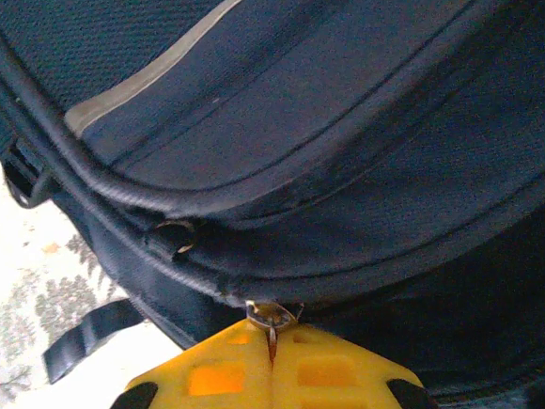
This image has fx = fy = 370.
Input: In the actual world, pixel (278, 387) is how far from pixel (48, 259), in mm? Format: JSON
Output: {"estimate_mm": 292}
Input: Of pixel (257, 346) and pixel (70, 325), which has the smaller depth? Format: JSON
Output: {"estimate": "pixel (257, 346)"}
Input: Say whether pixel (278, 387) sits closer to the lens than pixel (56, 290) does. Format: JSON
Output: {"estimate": true}
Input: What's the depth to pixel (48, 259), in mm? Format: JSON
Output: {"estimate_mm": 291}
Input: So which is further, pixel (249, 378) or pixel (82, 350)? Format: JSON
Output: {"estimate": "pixel (82, 350)"}
